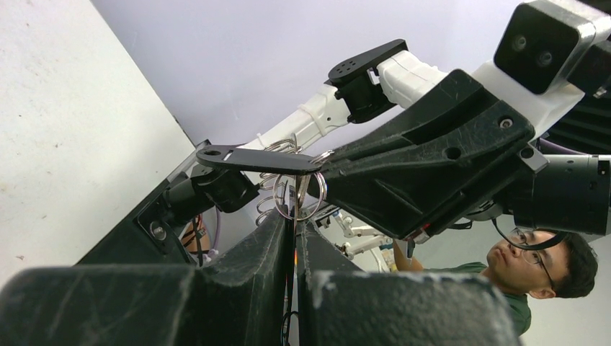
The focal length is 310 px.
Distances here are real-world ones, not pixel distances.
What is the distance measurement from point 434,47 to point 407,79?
1.370 ft

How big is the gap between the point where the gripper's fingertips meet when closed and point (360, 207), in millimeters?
47

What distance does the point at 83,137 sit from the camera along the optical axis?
16.53 inches

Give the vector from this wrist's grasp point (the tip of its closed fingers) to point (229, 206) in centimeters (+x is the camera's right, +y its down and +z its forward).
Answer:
(-10.9, 2.9, 32.8)

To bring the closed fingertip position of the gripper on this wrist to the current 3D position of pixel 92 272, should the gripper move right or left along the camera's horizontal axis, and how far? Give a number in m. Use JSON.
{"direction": "left", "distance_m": 0.018}

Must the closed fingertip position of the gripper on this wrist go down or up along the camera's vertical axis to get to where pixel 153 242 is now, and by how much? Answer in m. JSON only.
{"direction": "down", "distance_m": 0.077}

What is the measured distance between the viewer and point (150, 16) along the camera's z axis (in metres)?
0.687

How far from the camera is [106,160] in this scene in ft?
1.454

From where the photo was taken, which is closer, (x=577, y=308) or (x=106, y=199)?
(x=106, y=199)

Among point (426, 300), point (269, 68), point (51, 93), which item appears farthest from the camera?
point (269, 68)

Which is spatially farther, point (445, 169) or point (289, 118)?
point (289, 118)

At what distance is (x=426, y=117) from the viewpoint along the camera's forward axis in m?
0.181

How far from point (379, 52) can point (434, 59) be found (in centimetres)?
36.2

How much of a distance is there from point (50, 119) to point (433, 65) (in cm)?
76.4

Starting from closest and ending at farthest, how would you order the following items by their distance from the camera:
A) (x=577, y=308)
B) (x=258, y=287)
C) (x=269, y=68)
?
(x=258, y=287) < (x=269, y=68) < (x=577, y=308)

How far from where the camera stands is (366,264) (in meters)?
2.837

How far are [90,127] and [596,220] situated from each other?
0.562 metres

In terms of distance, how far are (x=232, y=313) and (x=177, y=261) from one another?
1.542 ft

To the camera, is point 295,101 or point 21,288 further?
point 295,101

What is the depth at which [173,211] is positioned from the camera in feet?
1.629

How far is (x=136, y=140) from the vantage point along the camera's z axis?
533mm

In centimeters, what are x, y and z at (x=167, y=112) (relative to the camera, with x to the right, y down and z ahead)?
(-30.3, -14.2, 69.0)

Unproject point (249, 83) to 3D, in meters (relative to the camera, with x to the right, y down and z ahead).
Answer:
(-0.130, -0.223, 0.751)

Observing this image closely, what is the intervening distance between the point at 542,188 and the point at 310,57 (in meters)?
0.616

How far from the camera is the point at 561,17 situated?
0.159 meters

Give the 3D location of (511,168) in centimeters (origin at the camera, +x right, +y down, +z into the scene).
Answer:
(11.9, -0.5, 17.6)

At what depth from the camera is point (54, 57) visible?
1.460 ft
